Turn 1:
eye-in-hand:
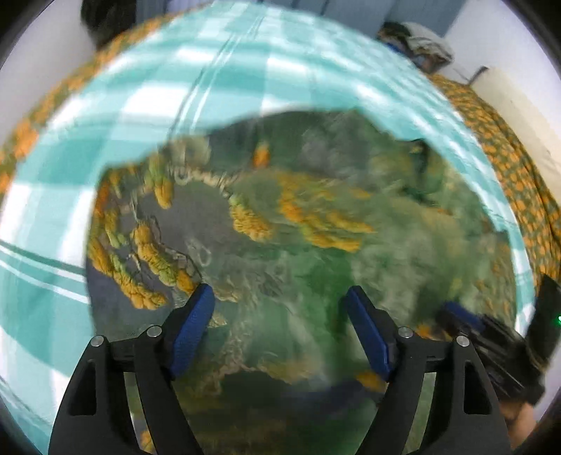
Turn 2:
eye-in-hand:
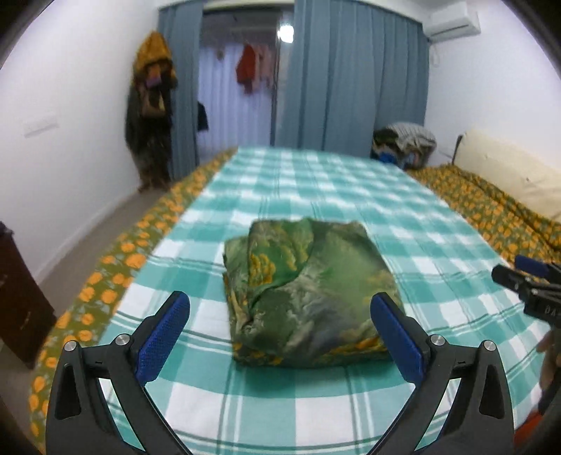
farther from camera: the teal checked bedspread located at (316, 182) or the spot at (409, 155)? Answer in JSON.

{"estimate": "spot at (409, 155)"}

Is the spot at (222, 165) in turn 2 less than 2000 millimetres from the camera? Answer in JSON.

{"estimate": true}

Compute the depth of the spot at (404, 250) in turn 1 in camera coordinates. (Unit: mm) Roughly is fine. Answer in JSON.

{"estimate_mm": 155}

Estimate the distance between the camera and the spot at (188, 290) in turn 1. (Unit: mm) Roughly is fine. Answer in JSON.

{"estimate_mm": 107}

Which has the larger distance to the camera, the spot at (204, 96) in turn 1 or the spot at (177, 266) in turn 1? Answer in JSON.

{"estimate": "spot at (204, 96) in turn 1"}

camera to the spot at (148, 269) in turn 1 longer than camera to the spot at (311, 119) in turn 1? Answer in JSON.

{"estimate": false}

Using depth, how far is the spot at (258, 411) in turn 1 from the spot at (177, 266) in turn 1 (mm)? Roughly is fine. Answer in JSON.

{"estimate_mm": 93}

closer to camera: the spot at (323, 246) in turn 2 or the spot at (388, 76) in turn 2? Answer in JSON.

{"estimate": "spot at (323, 246) in turn 2"}

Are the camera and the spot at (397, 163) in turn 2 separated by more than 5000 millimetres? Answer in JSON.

{"estimate": false}

